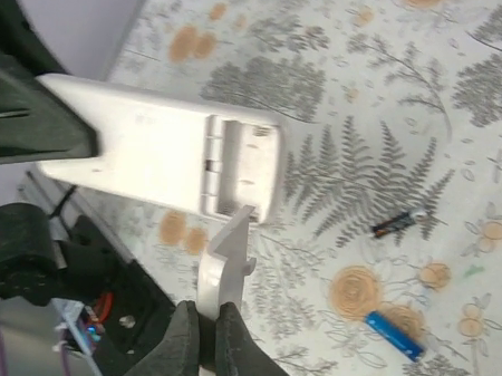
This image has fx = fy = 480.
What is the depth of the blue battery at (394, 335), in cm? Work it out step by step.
Real span ≈ 4.1 cm
Edges: (369, 315), (420, 356)
Apparent span = √((420 - 369)² + (356 - 315)²) = 65 px
Depth = focal length × real span / apparent span = 480 × 4.1 / 65 = 30.3 cm
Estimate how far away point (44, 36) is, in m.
0.669
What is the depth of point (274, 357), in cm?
38.3
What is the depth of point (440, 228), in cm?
31.6
